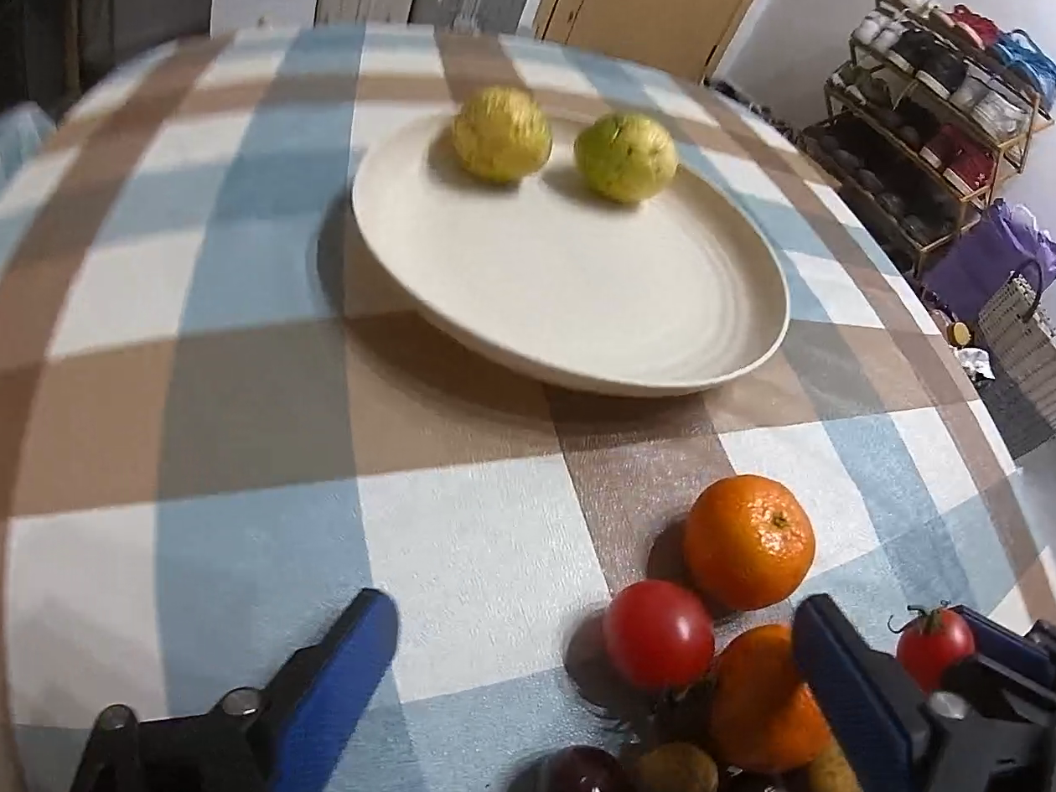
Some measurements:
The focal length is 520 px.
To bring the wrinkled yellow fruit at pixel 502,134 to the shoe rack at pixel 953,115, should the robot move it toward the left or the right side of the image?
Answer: Right
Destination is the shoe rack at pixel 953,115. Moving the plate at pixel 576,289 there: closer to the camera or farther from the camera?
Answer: Farther
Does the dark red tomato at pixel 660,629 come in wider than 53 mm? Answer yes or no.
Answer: No
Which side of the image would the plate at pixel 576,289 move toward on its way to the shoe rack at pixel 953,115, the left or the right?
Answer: Right
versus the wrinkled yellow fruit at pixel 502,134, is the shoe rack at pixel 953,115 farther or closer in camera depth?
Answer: Farther
